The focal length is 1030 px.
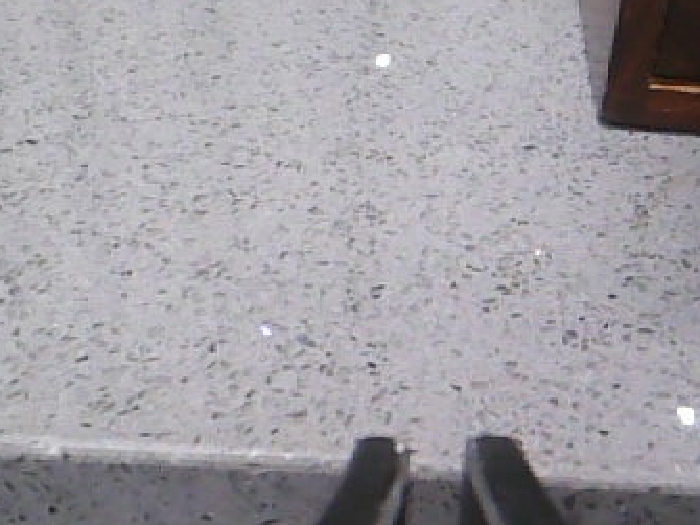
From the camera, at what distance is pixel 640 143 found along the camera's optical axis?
0.28 meters

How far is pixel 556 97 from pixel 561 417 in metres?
0.13

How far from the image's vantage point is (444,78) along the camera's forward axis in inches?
12.09

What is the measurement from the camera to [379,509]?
94 millimetres

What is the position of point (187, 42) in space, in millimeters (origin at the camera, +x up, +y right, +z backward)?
(68, -50, -324)

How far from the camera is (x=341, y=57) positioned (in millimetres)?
318

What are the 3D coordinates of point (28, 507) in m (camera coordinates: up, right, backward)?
(-0.046, -0.061, -0.206)

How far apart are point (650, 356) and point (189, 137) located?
0.450ft

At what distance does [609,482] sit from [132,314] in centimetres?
10.4

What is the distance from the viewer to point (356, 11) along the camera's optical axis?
1.137 ft

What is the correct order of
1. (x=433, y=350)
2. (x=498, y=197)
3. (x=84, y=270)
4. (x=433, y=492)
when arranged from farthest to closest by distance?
(x=498, y=197)
(x=84, y=270)
(x=433, y=350)
(x=433, y=492)

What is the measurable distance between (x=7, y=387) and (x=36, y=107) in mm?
109

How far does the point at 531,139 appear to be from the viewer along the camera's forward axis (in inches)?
11.01

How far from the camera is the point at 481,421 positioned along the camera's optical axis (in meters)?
0.20

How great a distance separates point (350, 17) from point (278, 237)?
124 millimetres

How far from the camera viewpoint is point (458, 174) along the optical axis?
0.872ft

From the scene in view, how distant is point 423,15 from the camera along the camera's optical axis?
0.34m

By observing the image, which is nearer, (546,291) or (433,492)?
(433,492)

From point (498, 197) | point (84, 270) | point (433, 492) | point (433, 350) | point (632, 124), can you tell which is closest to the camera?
point (433, 492)

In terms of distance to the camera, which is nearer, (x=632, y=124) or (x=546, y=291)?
(x=546, y=291)

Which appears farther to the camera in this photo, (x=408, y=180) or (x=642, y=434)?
(x=408, y=180)

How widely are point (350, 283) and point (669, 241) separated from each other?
0.256 ft

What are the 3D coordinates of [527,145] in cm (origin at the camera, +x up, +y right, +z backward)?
(3.2, 4.8, -27.7)
